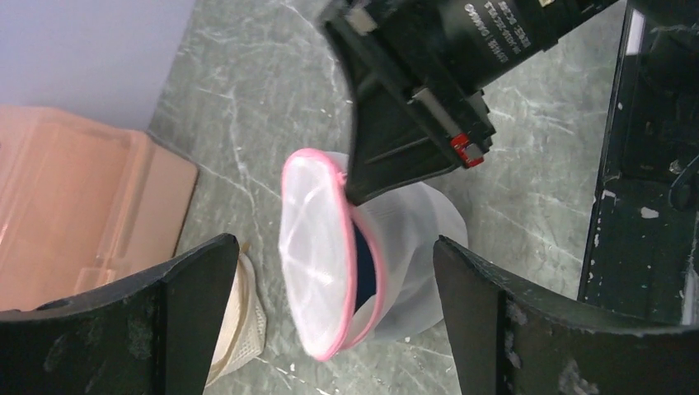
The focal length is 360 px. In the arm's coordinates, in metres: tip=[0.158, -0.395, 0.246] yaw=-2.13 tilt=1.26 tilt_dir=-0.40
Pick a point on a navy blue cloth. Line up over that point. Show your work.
Navy blue cloth: at (365, 261)
Where the gripper would land: (424, 277)
Gap right in the image ≈ -0.026 m
Gap up in the image ≈ 0.006 m
Image right, in the arm's axes = (cos(yaw), sin(yaw)) = (cos(-2.13), sin(-2.13)) = (-0.531, -0.848)
Image up, in the arm's axes = (-sin(yaw), cos(yaw)) = (0.848, -0.531)
Move = gap right × image right + gap up × image up = -0.026 × (-0.531, -0.848) + 0.006 × (0.848, -0.531) = (0.019, 0.019) m
Target = tip + move = (0.158, -0.395) + (0.019, 0.019) = (0.177, -0.376) m
Distance to move = √(0.019² + 0.019²) = 0.027 m
Lined up before moving (within 0.02 m)? 0.027 ≥ 0.02, so no
